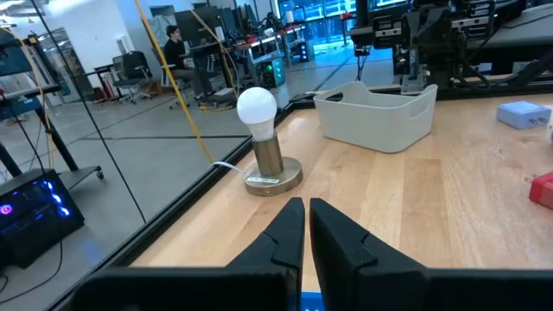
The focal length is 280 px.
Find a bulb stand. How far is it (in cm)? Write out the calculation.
Pixel: (273, 176)
Edge pixels: (262, 141), (279, 193)
Apparent size = √((279 − 262)² + (193 − 141)²) = 55 px
True size ≈ 8.4 cm
Depth = focal length × true size ÷ apparent size = 280 × 8.4 ÷ 55 = 42.8 cm
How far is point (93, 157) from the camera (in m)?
3.38
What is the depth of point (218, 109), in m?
4.27
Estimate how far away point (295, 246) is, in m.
0.07
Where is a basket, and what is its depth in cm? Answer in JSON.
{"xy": [377, 121], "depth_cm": 45.9}
